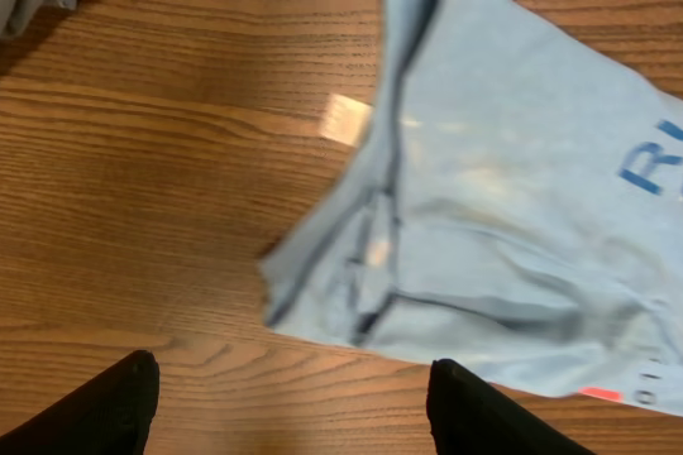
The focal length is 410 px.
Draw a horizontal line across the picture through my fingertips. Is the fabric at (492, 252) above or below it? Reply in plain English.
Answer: In the picture, the fabric at (492, 252) is above the fingertips.
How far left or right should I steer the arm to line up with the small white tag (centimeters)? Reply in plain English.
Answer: Something like 3.1cm to the right.
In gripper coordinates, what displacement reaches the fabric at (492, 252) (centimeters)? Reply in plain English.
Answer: Move the gripper 13.1cm to the right, 6.2cm down and 16.8cm forward.
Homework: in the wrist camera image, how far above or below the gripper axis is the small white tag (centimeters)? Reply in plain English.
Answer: The small white tag is 2.5cm up.
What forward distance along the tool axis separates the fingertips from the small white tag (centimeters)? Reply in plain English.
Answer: 18.1cm along the approach axis.
